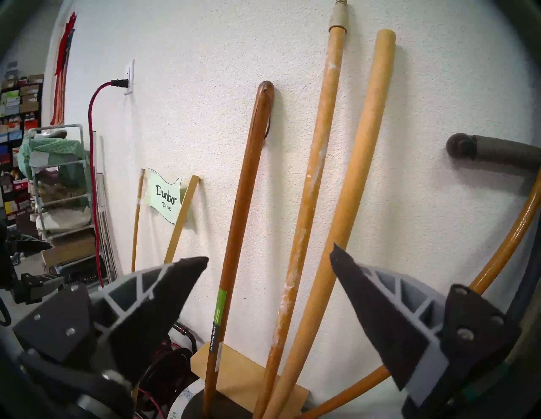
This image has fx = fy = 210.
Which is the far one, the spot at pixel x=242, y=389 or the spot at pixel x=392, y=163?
spot at pixel x=242, y=389
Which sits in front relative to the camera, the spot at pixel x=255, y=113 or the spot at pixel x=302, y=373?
spot at pixel x=255, y=113
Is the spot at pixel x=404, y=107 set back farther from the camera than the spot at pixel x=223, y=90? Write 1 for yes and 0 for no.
0
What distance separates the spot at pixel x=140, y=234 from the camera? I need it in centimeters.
79.2
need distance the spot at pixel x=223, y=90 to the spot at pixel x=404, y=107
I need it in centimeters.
37.6
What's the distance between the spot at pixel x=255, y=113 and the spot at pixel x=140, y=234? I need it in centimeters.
70.4
